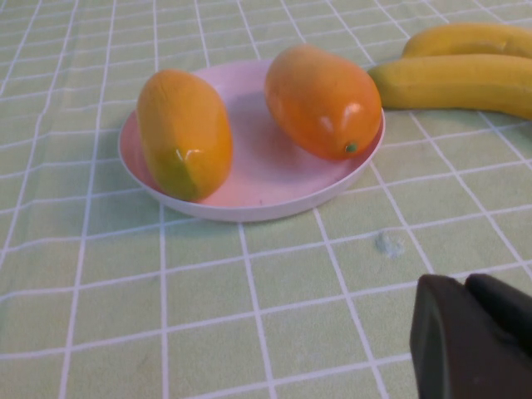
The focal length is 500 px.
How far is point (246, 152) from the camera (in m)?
0.380
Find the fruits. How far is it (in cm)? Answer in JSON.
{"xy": [184, 134], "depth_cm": 29.3}
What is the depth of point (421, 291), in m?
0.107
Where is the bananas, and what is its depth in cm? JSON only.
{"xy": [457, 81], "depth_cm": 37.9}
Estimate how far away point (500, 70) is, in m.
0.368
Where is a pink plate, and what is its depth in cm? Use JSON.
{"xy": [250, 159], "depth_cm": 37.4}
